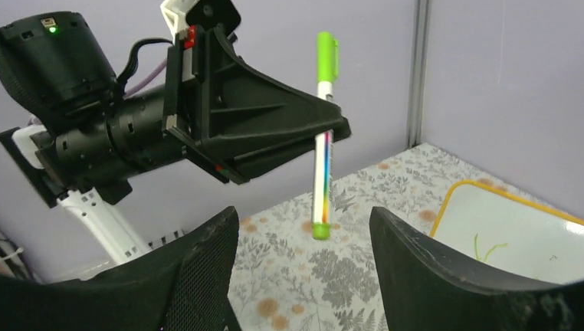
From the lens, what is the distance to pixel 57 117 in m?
0.238

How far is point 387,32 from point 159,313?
880mm

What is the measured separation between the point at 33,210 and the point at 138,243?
0.307 m

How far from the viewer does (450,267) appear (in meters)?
0.077

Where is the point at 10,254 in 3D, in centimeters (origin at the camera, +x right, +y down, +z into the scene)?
(-52.6, 16.7, 63.5)

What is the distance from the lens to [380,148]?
0.987 meters

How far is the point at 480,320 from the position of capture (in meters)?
0.052

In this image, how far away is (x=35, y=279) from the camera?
67.6 centimetres

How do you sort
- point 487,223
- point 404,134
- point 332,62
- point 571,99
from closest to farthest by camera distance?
point 332,62
point 487,223
point 571,99
point 404,134

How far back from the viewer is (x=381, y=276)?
12.2 cm

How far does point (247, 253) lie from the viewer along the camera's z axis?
0.703 metres

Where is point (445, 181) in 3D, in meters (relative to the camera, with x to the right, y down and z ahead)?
(0.390, 0.042, 0.820)

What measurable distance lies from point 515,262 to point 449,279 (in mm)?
395

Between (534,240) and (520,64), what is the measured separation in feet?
1.530

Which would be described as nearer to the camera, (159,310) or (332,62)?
(159,310)

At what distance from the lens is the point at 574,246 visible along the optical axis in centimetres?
33.9

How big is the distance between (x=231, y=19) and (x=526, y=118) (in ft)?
2.277

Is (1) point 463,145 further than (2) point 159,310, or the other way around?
(1) point 463,145

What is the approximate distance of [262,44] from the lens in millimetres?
703

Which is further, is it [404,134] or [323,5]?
[404,134]

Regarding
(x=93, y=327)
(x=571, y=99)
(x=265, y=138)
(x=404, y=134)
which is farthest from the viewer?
(x=404, y=134)

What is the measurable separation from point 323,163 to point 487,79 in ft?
2.411

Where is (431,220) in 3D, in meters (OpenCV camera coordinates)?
(0.309, 0.121, 0.714)
